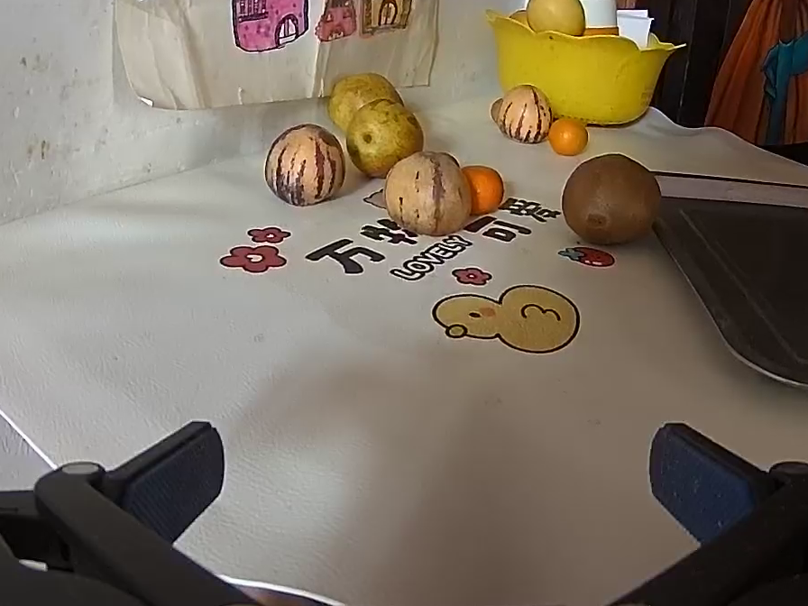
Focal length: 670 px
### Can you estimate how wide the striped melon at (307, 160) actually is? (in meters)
roughly 0.048 m

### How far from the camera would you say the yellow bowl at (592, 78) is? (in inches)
24.5 in or so.

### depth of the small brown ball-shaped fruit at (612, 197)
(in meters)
0.362 m from the camera.

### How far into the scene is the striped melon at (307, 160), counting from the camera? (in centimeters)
Around 36.9 cm.

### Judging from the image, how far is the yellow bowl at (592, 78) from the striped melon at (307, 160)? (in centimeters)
I get 36.0 cm.

